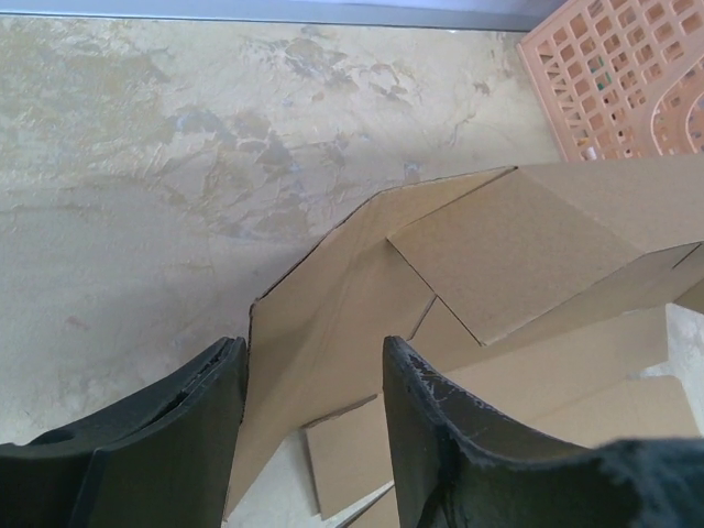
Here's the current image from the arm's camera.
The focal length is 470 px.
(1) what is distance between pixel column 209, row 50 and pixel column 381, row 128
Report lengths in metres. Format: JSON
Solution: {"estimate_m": 0.147}
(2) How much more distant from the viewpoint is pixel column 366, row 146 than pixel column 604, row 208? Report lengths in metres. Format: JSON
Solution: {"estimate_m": 0.192}
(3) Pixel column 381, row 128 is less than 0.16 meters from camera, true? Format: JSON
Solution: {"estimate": false}
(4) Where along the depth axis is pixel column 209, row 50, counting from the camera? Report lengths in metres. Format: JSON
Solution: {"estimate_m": 0.334}
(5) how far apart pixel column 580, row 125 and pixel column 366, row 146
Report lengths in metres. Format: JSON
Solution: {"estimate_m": 0.272}
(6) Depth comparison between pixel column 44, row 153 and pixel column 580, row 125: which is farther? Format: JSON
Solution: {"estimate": "pixel column 580, row 125"}
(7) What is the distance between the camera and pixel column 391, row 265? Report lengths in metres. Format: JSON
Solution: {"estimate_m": 0.196}
